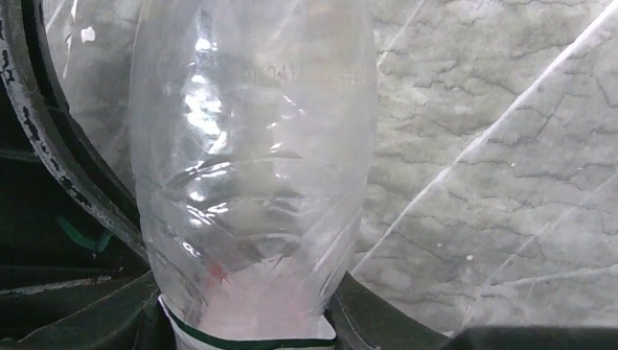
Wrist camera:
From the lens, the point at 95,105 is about 182 mm away.
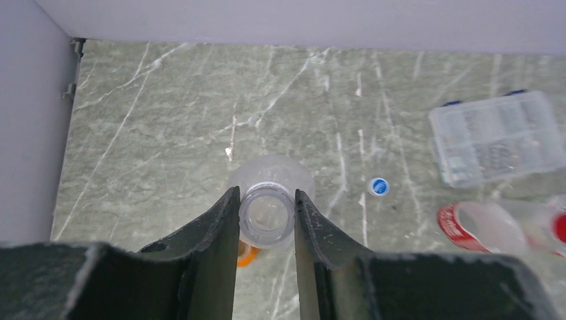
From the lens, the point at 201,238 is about 83 mm away.
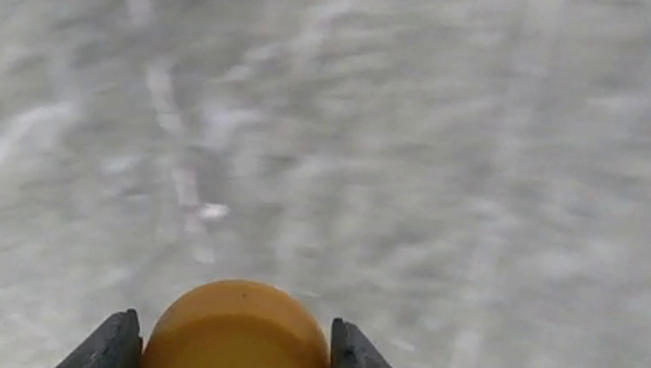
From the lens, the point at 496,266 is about 368 mm away.
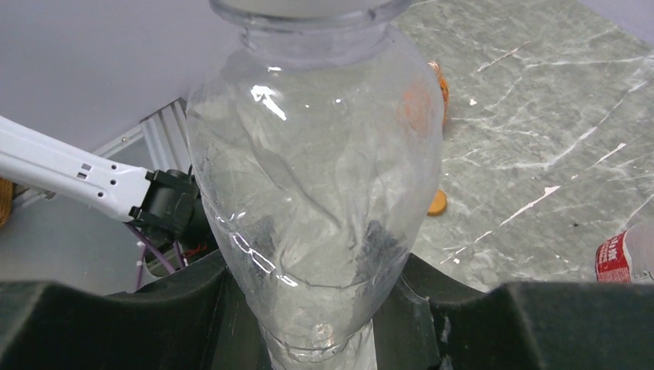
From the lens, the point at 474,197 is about 474 mm away.
